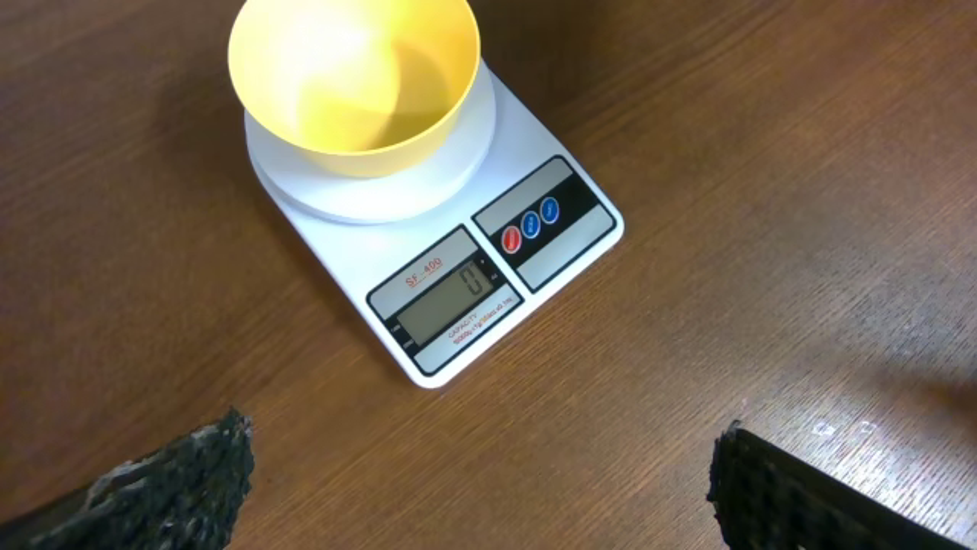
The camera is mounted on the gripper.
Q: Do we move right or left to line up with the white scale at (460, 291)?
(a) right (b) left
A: (b)
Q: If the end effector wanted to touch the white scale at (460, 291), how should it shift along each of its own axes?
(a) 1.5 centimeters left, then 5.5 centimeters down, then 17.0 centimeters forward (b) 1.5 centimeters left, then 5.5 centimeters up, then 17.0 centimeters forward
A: (a)
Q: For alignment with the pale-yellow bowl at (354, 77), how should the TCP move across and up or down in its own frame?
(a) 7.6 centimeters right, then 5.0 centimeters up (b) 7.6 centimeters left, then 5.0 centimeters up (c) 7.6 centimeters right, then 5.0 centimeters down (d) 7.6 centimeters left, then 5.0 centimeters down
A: (b)
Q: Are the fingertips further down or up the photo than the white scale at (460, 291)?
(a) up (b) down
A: (b)
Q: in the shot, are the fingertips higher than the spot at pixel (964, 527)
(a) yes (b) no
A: (a)
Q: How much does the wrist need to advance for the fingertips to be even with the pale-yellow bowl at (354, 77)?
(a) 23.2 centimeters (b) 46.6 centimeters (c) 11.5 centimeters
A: (a)
